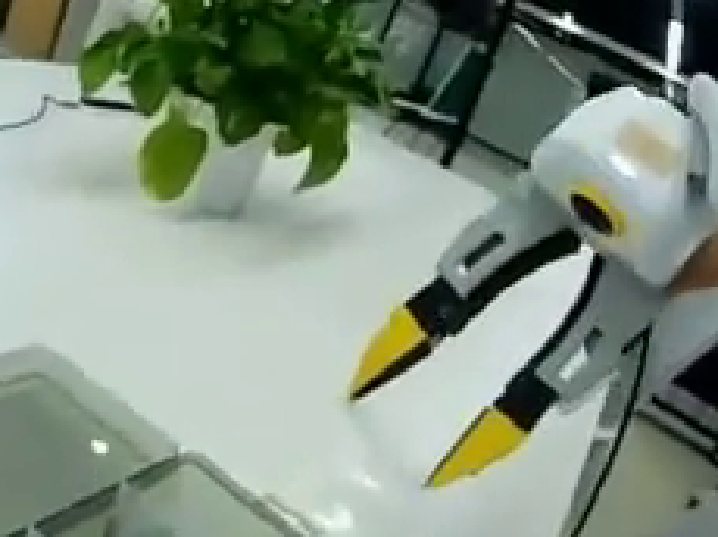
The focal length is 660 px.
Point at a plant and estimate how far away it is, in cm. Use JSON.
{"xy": [245, 51], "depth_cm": 65.8}
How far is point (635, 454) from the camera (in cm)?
237.2
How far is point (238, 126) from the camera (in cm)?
70.0
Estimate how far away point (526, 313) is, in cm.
90.8
